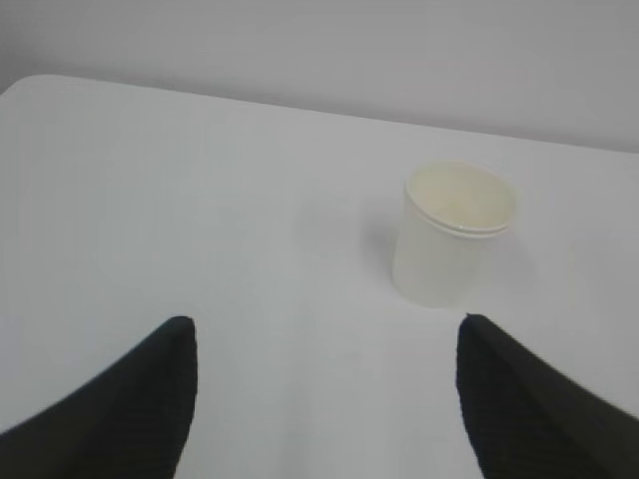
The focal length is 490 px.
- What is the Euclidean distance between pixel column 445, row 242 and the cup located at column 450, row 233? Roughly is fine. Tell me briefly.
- About 1 cm.
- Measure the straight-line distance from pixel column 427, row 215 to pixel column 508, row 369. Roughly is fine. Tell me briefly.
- That's roughly 20 cm.
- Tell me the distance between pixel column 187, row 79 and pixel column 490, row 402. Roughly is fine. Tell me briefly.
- That's roughly 53 cm.
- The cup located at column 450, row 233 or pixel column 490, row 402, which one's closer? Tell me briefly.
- Looks like pixel column 490, row 402.
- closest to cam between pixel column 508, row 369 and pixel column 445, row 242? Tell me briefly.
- Pixel column 508, row 369 sits closer.
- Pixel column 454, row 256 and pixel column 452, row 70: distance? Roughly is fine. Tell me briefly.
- Approximately 29 cm.
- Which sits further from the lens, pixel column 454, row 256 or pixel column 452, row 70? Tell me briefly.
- Looks like pixel column 452, row 70.
